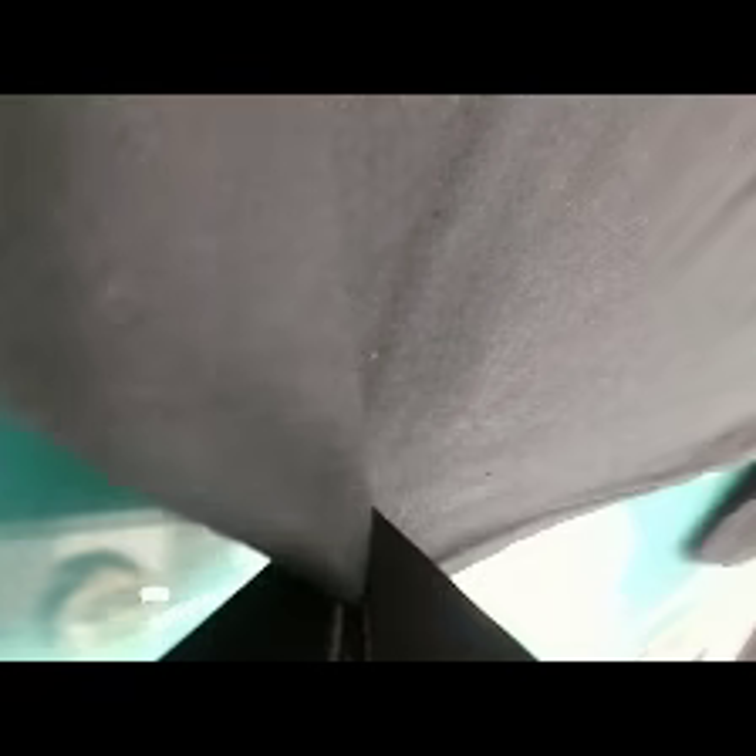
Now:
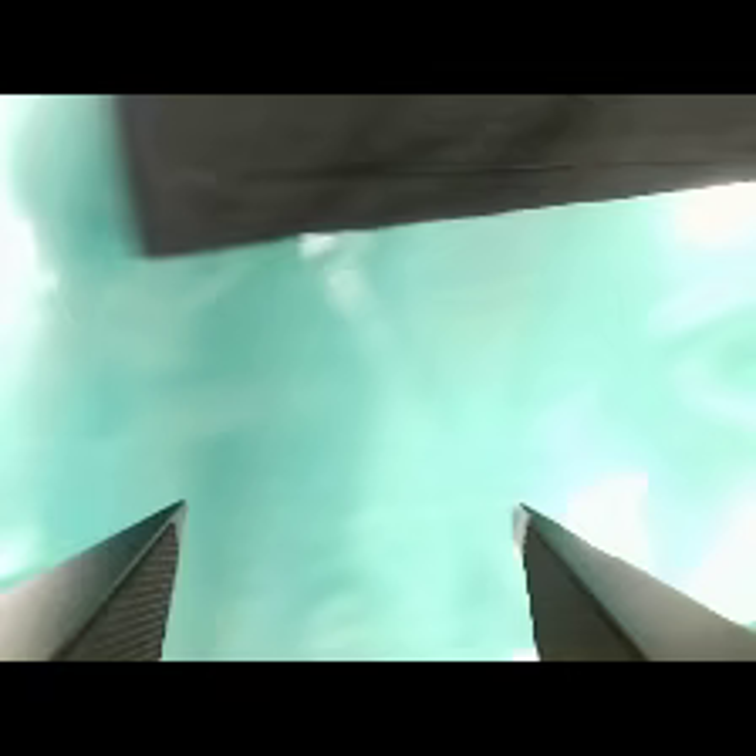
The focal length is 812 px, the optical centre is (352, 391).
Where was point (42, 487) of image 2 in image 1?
out of view
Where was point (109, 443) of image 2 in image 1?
out of view
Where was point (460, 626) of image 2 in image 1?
out of view
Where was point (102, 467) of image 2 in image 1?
out of view
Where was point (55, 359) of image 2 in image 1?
out of view
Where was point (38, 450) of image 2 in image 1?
out of view
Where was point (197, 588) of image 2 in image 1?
out of view
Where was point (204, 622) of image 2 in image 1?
out of view
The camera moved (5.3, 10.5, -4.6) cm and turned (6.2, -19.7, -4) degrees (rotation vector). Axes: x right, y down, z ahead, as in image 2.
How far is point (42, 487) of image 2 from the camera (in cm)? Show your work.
Match in image 1: out of view, so can't triangulate
Depth ≈ 24.5 cm
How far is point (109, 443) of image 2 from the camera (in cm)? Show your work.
Match in image 1: out of view, so can't triangulate
Depth ≈ 24.4 cm
